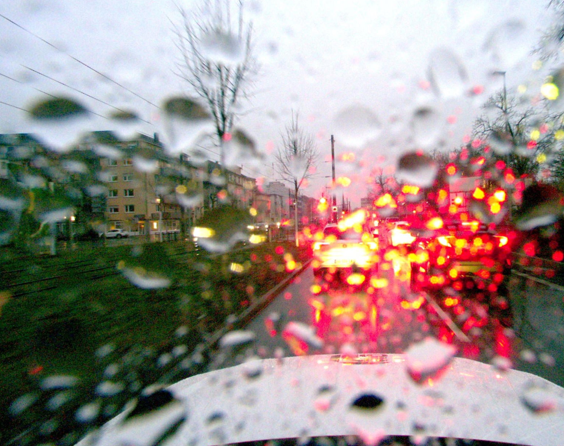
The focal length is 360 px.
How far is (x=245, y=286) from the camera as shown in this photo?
26.0ft

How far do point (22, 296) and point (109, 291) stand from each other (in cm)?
156

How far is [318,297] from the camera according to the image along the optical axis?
8.92 meters

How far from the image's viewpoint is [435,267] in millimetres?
7098

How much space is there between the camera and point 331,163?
3497cm

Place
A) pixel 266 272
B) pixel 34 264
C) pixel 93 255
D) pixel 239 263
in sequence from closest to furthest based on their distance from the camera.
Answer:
1. pixel 266 272
2. pixel 239 263
3. pixel 34 264
4. pixel 93 255

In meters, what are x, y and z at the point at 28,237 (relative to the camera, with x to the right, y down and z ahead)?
(-25.18, 1.41, 42.69)

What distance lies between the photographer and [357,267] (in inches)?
343

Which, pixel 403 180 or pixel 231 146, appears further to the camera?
pixel 403 180

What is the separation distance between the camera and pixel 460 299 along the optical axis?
22.2 ft

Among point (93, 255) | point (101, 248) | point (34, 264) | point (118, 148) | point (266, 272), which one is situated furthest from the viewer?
point (118, 148)

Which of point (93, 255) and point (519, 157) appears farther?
point (93, 255)

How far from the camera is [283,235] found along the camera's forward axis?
1000 inches

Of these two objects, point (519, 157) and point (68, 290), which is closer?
point (68, 290)

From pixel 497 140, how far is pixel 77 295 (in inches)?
681

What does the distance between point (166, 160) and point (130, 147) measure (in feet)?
21.7

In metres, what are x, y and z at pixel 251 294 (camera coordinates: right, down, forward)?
(-0.50, 1.32, 6.92)

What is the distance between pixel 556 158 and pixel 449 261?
589 centimetres

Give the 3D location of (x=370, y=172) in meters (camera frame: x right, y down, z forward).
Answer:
(14.04, -7.80, 53.85)

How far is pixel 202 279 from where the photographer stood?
9649mm

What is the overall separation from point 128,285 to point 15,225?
38848 mm

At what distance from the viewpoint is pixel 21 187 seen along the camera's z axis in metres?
42.1

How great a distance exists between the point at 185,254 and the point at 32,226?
3217 centimetres
